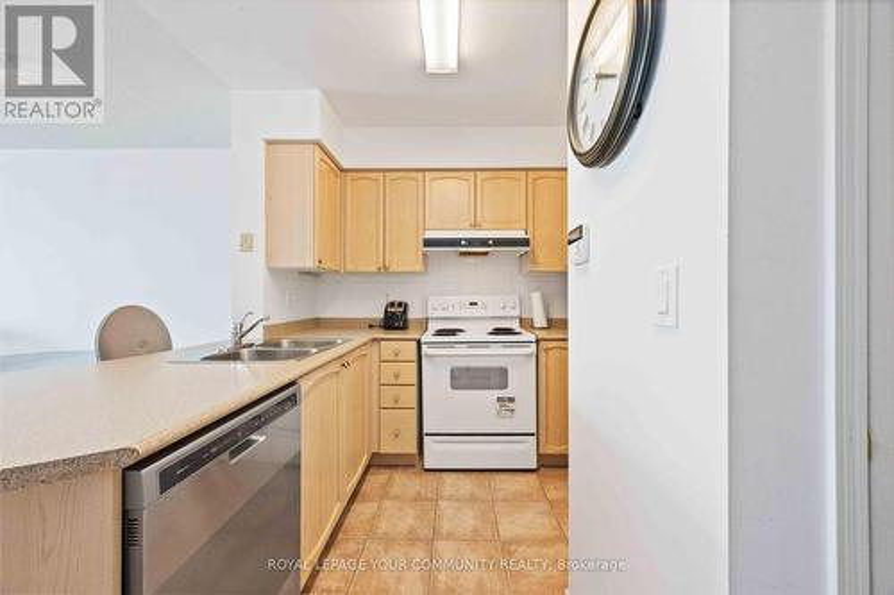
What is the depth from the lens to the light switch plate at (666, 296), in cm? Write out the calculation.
Opposite edges: (672, 263), (671, 328)
Actual span across the line of sight ≈ 12.3 cm
Apparent span = √((672 − 671)² + (328 − 263)²) = 65 px
Focal length ≈ 400 px
Distance from the camera = focal length × actual span / apparent span = 400 × 12.3 / 65 = 75.7 cm
